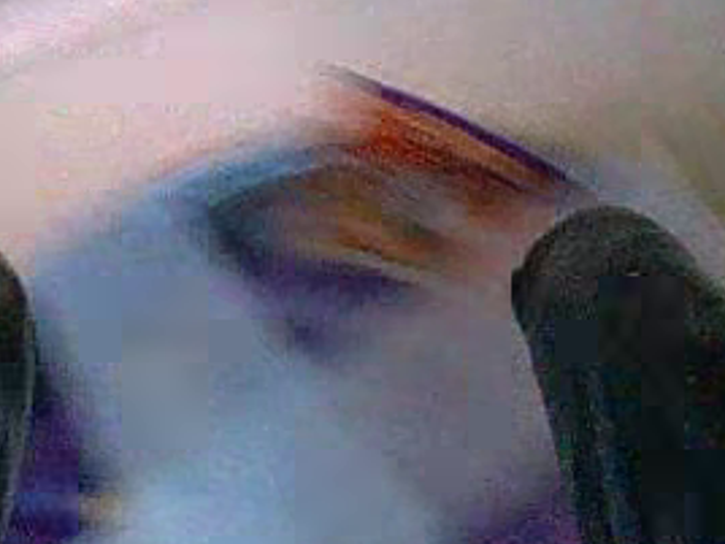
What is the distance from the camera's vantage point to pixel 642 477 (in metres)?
0.080

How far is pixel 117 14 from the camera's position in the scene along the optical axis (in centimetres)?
28.5

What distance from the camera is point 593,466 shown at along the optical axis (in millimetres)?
87

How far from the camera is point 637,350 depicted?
0.261ft

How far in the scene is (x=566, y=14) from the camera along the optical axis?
0.316 m

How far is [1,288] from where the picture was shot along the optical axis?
9.1 centimetres

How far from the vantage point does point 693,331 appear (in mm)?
81
